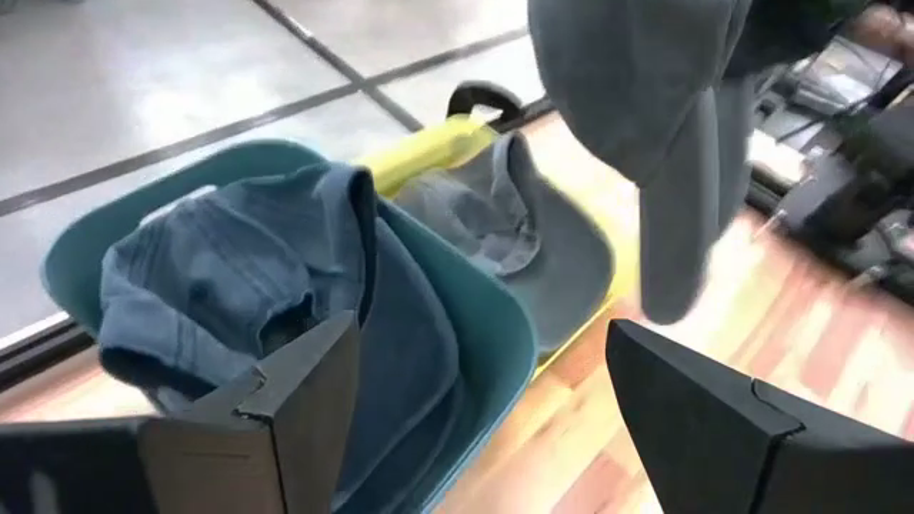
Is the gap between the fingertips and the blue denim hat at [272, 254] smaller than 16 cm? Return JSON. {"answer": false}
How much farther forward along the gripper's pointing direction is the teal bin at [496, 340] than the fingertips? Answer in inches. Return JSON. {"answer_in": 7.1}
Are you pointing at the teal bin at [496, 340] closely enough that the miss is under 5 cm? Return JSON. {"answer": false}
